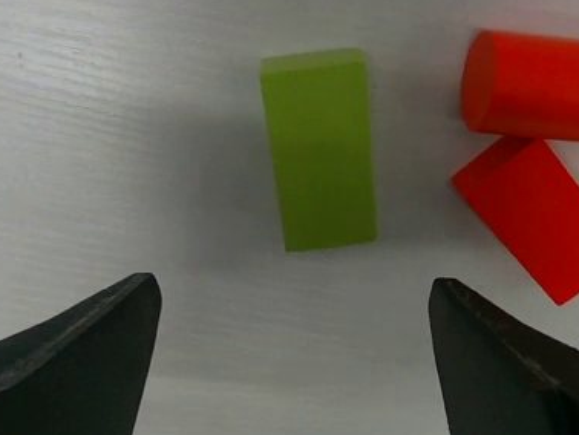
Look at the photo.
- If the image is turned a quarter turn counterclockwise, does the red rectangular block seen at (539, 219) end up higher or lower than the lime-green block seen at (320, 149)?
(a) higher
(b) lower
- a
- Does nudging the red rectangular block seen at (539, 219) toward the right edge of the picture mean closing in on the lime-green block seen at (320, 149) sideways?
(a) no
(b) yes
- a
